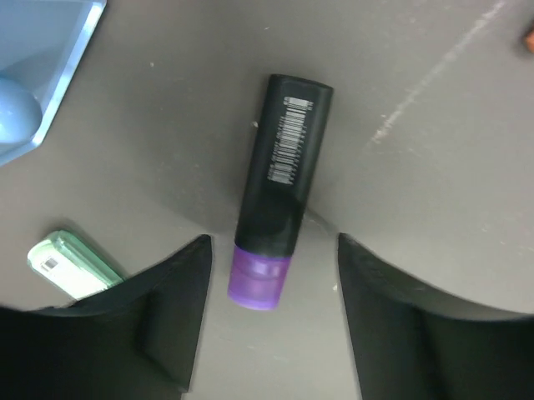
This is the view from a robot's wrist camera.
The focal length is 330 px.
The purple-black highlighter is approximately 2.5 cm in width.
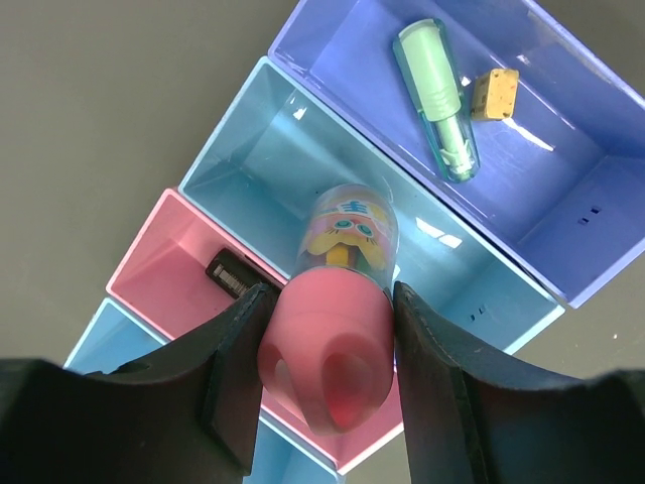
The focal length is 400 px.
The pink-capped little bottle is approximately 3.6 cm in width.
